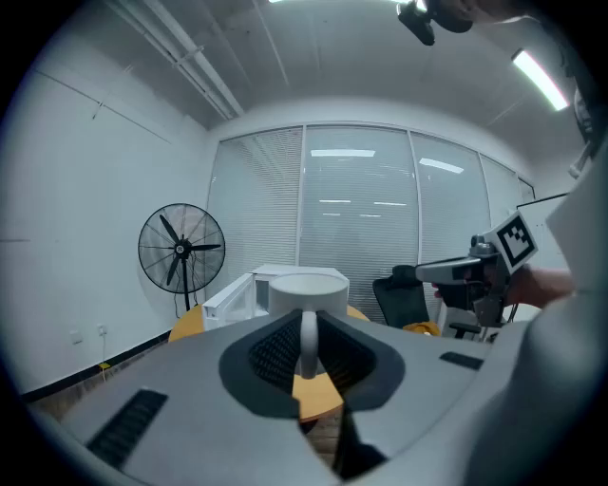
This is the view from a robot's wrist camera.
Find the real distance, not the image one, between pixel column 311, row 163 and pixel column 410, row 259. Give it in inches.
Around 50.1in
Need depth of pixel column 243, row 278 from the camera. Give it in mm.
Around 509mm
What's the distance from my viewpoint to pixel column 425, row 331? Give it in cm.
Around 70.5cm
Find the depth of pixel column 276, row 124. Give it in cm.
Around 131.2cm
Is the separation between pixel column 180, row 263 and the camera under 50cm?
No
